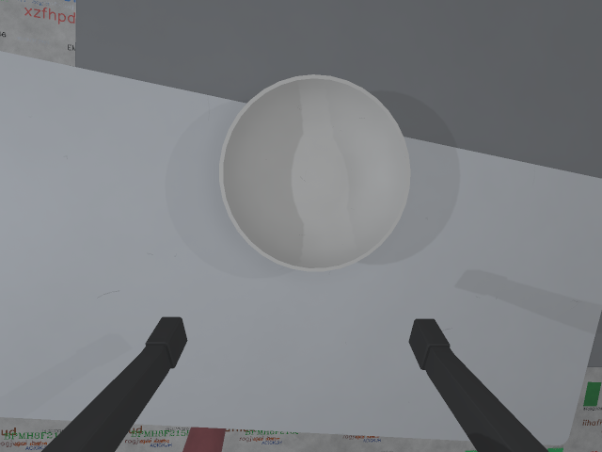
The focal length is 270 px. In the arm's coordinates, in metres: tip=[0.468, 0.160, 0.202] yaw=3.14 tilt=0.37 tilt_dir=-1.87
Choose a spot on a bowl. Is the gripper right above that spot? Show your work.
Bowl: at (314, 172)
Going straight down, the gripper lands at: (283, 264)
Offset right in the picture ≈ 0.029 m
Offset up in the picture ≈ 0.088 m
Picture right, in the arm's axes = (cos(yaw), sin(yaw)) = (cos(3.14), sin(3.14)) = (-1.000, 0.002)
Picture up, in the arm's axes = (-sin(yaw), cos(yaw)) = (-0.002, -1.000)
Move = offset right × picture right + offset up × picture up = 0.029 × (-1.000, 0.002) + 0.088 × (-0.002, -1.000) = (-0.029, -0.088) m
Goal = tip + move = (0.468, 0.160) + (-0.029, -0.088) = (0.439, 0.072) m
Distance to move = √((-0.029)² + (-0.088)²) = 0.093 m
Lined up (within 0.02 m)? 0.093 ≥ 0.02, so no
